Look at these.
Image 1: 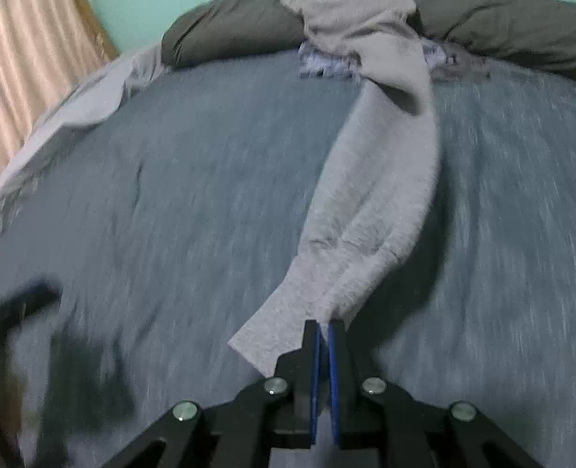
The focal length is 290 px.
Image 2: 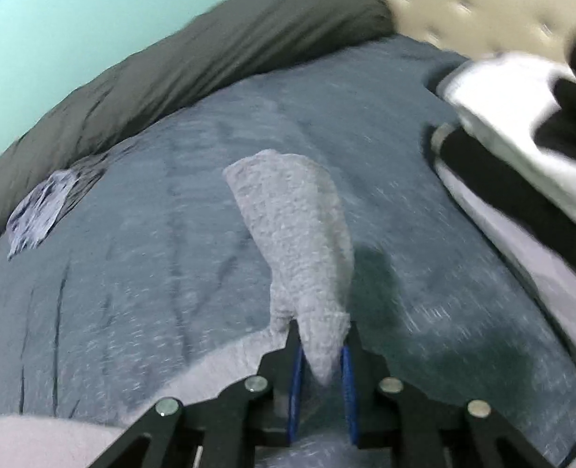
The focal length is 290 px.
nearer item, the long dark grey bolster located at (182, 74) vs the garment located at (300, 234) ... The garment.
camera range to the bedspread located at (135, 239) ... 34.9 cm.
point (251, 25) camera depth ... 54.9 cm.
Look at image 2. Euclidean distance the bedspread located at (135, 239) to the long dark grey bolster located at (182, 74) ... 43.7 cm.
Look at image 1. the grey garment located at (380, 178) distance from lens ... 20.5 cm.
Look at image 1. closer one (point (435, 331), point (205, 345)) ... Point (435, 331).
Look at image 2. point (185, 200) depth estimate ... 37.2 cm.
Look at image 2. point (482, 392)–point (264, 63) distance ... 71.2 cm.
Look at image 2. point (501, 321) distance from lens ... 16.6 cm.
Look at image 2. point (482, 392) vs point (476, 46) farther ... Point (476, 46).
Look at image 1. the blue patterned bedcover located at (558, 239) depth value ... 15.6 cm.
